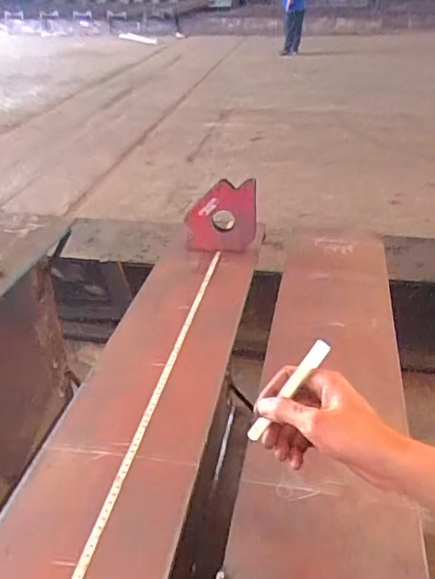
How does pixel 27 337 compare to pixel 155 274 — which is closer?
pixel 155 274

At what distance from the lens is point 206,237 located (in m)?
1.05

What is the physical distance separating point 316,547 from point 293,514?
0.04 m

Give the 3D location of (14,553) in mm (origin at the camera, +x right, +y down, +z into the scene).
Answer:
(-188, 245, 519)

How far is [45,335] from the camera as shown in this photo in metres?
1.26

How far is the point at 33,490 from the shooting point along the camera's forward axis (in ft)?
1.89

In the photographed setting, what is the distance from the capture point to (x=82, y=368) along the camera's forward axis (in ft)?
7.08

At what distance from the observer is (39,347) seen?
1253mm

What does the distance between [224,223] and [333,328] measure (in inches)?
11.81

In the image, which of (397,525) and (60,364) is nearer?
(397,525)

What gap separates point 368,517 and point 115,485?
0.26 metres

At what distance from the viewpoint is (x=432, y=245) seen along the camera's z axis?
2.10 meters

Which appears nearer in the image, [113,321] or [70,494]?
[70,494]

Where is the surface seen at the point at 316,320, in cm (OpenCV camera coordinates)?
(16.1, 5.0, 90.7)

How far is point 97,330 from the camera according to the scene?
7.746 feet

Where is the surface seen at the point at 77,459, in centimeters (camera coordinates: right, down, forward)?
(-15.4, 18.7, 61.5)

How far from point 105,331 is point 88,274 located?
0.28 meters

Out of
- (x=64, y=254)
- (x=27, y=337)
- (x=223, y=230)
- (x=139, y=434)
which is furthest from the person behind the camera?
(x=64, y=254)

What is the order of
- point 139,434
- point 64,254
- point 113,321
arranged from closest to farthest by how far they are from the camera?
point 139,434 → point 64,254 → point 113,321

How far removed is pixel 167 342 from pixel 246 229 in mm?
341

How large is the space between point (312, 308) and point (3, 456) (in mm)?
746

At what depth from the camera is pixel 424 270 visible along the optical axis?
1981 millimetres

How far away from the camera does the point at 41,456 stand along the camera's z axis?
0.61 meters
